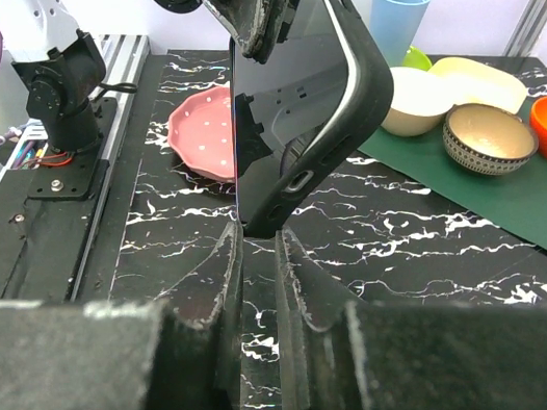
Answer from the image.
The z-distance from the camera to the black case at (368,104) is 0.102 m.
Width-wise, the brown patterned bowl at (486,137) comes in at 0.111 m.
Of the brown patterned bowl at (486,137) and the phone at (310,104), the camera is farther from the brown patterned bowl.
